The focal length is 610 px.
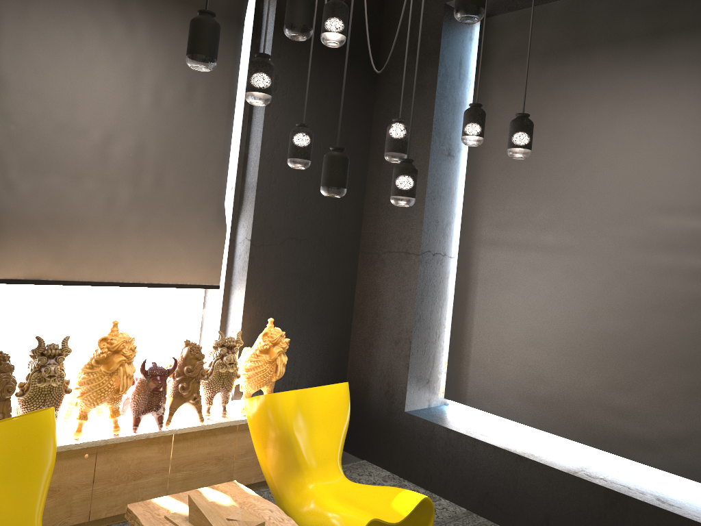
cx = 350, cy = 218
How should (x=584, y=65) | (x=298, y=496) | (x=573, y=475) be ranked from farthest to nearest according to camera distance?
(x=584, y=65)
(x=573, y=475)
(x=298, y=496)

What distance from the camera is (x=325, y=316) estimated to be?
4968 mm

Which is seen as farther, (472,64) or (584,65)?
(472,64)

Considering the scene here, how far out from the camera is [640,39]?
4.03 metres

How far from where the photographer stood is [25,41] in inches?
141

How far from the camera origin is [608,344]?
3990 millimetres

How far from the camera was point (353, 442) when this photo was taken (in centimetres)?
502

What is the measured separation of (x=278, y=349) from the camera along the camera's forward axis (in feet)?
13.3

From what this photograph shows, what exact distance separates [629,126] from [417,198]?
1.58 meters

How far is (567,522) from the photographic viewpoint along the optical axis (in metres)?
3.64

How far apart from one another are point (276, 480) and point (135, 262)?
1.72 metres

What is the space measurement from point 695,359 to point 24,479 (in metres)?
3.58

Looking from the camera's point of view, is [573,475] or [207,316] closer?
[573,475]

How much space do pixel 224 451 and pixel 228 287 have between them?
1.19m

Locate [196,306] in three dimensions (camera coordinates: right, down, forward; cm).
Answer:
(-121, 68, 474)

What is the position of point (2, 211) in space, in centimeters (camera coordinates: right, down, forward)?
(-202, -5, 351)

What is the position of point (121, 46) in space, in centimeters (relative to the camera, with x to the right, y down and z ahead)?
(-150, -113, 397)

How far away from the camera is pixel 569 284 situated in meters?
4.23

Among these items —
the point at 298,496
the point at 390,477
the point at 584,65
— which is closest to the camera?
the point at 298,496

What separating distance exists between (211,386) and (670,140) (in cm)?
331

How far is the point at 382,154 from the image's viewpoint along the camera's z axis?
511 centimetres

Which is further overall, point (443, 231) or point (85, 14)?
point (443, 231)

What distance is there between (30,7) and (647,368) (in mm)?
4351
